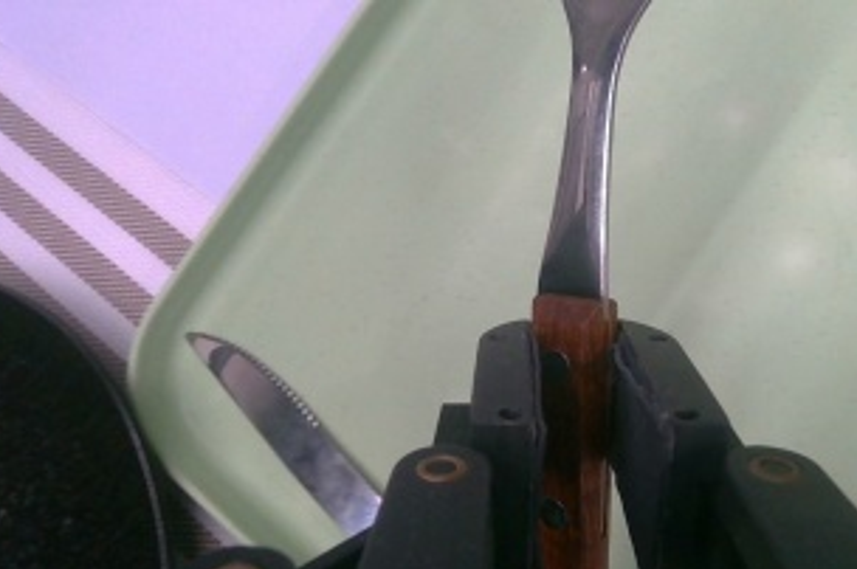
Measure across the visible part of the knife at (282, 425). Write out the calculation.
Physical span: about 1.6 cm
Edges: (266, 439), (305, 407)
Span in the image = sqrt((305 - 266)^2 + (439 - 407)^2) = 50 px
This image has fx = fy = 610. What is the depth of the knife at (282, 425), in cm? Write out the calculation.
Distance from the camera = focal length * physical span / span in the image = 610 * 1.6 / 50 = 19.5 cm
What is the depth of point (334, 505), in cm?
17.7
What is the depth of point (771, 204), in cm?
16.5
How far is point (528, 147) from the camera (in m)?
0.181
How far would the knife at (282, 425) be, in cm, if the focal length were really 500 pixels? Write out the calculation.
Distance from the camera = focal length * physical span / span in the image = 500 * 1.6 / 50 = 16.0 cm
